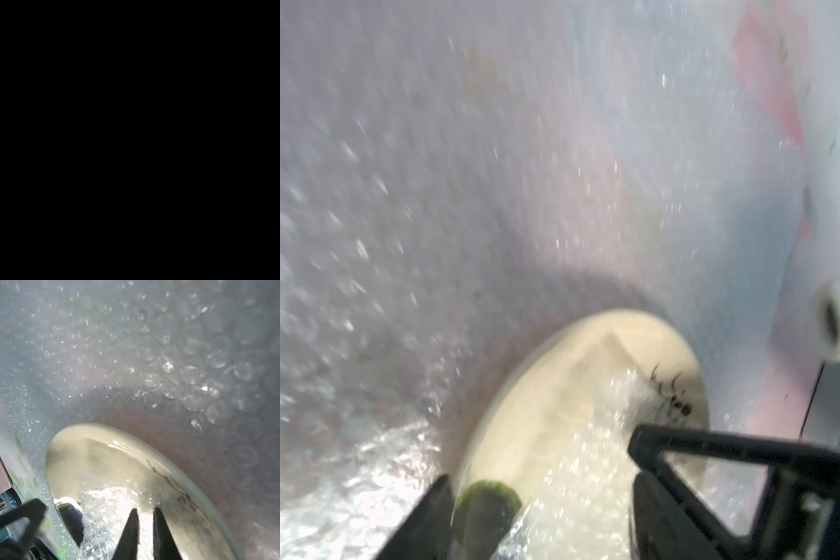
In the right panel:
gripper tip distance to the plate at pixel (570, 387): 0.035 m
